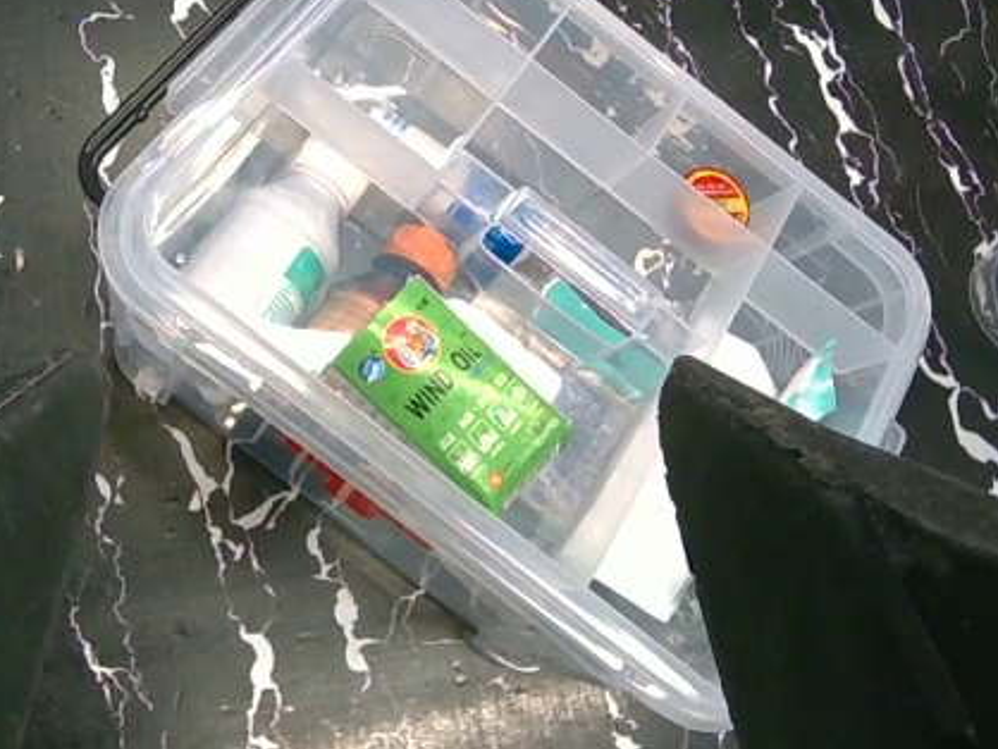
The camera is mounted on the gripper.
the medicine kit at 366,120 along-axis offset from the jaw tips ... 4 inches.
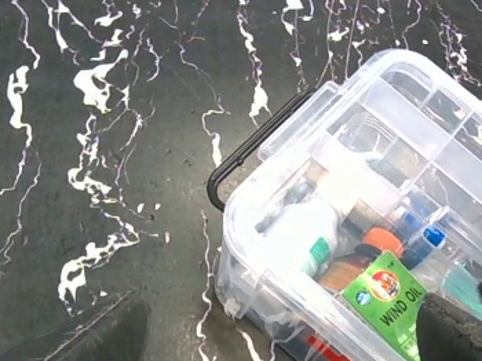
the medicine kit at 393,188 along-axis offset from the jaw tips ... 6 inches.
